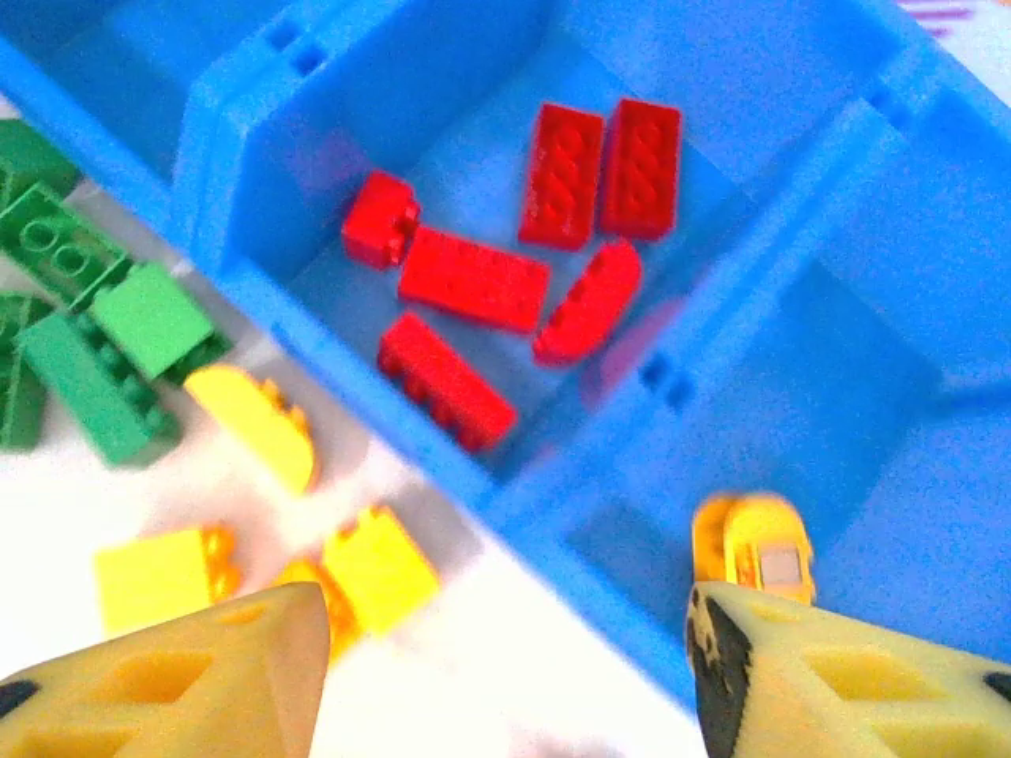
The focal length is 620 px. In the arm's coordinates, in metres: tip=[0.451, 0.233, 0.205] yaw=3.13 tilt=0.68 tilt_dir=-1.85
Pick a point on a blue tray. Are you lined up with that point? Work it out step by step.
Blue tray: at (812, 346)
Going straight down, the gripper lands at: (417, 543)
Gap right in the picture ≈ 0.202 m
Gap up in the picture ≈ 0.094 m
Picture right, in the arm's axes = (cos(yaw), sin(yaw)) = (cos(3.13), sin(3.13)) = (-1.000, 0.012)
Picture up, in the arm's axes = (-sin(yaw), cos(yaw)) = (-0.012, -1.000)
Move = gap right * picture right + gap up * picture up = 0.202 * (-1.000, 0.012) + 0.094 * (-0.012, -1.000) = (-0.203, -0.092) m
Target = tip + move = (0.451, 0.233) + (-0.203, -0.092) = (0.248, 0.141) m
Distance to move = sqrt((-0.203)^2 + (-0.092)^2) = 0.223 m
Lined up (within 0.02 m)? 0.223 >= 0.02, so no
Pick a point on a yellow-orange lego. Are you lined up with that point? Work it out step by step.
Yellow-orange lego: at (163, 577)
Going straight down, the gripper lands at: (417, 543)
Gap right in the picture ≈ -0.096 m
Gap up in the picture ≈ -0.009 m
Picture right, in the arm's axes = (cos(yaw), sin(yaw)) = (cos(3.13), sin(3.13)) = (-1.000, 0.012)
Picture up, in the arm's axes = (-sin(yaw), cos(yaw)) = (-0.012, -1.000)
Move = gap right * picture right + gap up * picture up = -0.096 * (-1.000, 0.012) + (-0.009) * (-0.012, -1.000) = (0.096, 0.008) m
Target = tip + move = (0.451, 0.233) + (0.096, 0.008) = (0.547, 0.241) m
Distance to move = sqrt(0.096^2 + 0.008^2) = 0.096 m
Lined up (within 0.02 m)? 0.096 >= 0.02, so no
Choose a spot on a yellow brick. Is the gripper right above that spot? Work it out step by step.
Yellow brick: at (345, 632)
Going straight down, the gripper lands at: (417, 543)
Gap right in the picture ≈ -0.030 m
Gap up in the picture ≈ -0.034 m
Picture right, in the arm's axes = (cos(yaw), sin(yaw)) = (cos(3.13), sin(3.13)) = (-1.000, 0.012)
Picture up, in the arm's axes = (-sin(yaw), cos(yaw)) = (-0.012, -1.000)
Move = gap right * picture right + gap up * picture up = -0.030 * (-1.000, 0.012) + (-0.034) * (-0.012, -1.000) = (0.030, 0.034) m
Target = tip + move = (0.451, 0.233) + (0.030, 0.034) = (0.481, 0.267) m
Distance to move = sqrt(0.030^2 + 0.034^2) = 0.045 m
Lined up (within 0.02 m)? 0.045 >= 0.02, so no
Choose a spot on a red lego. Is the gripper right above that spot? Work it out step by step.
Red lego: at (465, 406)
Going straight down, the gripper lands at: (417, 543)
Gap right in the picture ≈ 0.016 m
Gap up in the picture ≈ 0.056 m
Picture right, in the arm's axes = (cos(yaw), sin(yaw)) = (cos(3.13), sin(3.13)) = (-1.000, 0.012)
Picture up, in the arm's axes = (-sin(yaw), cos(yaw)) = (-0.012, -1.000)
Move = gap right * picture right + gap up * picture up = 0.016 * (-1.000, 0.012) + 0.056 * (-0.012, -1.000) = (-0.017, -0.056) m
Target = tip + move = (0.451, 0.233) + (-0.017, -0.056) = (0.434, 0.177) m
Distance to move = sqrt((-0.017)^2 + (-0.056)^2) = 0.059 m
Lined up (within 0.02 m)? 0.059 >= 0.02, so no
